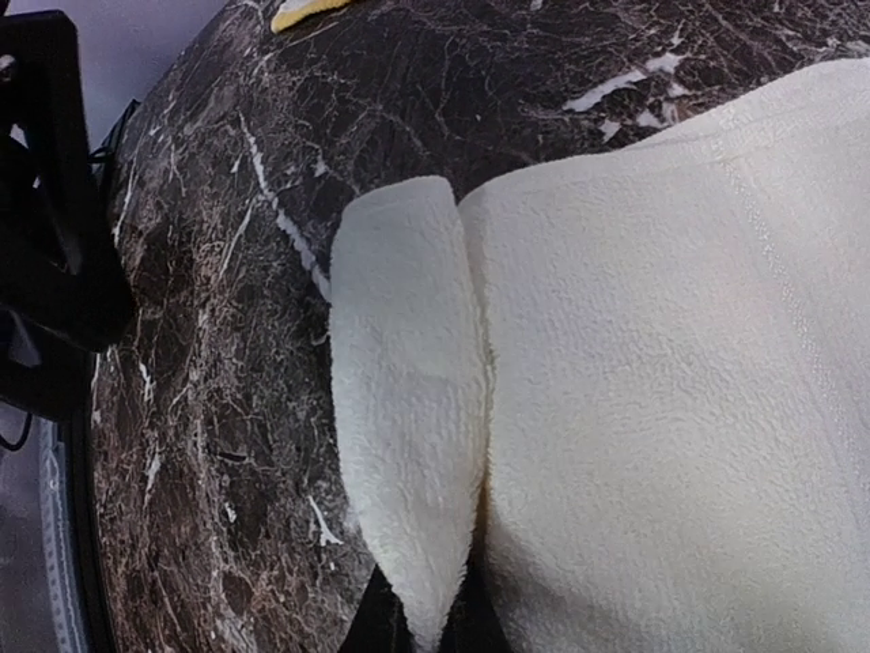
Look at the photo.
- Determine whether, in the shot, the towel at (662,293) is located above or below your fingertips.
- Above.
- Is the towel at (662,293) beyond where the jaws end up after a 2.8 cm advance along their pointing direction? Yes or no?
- No.
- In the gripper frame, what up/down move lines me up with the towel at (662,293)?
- 2.2 in up.
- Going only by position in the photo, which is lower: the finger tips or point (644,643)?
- Point (644,643).
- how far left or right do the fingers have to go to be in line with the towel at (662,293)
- 1.9 in right.
